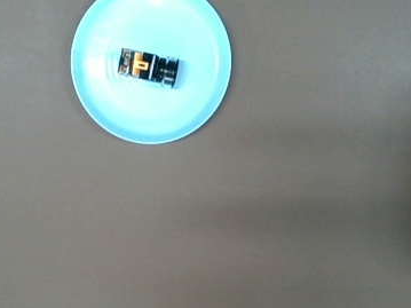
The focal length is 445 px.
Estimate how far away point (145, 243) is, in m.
0.574
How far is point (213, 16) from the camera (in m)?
0.500
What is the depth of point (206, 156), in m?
0.547
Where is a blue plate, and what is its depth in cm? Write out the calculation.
Position in the image: (153, 117)
Edge pixels: (70, 61), (231, 61)
Span in the image = 231 − 70 = 161 px
Real span ≈ 18.6 cm
Depth = focal length × real span / span in the image = 445 × 18.6 / 161 = 51.4 cm
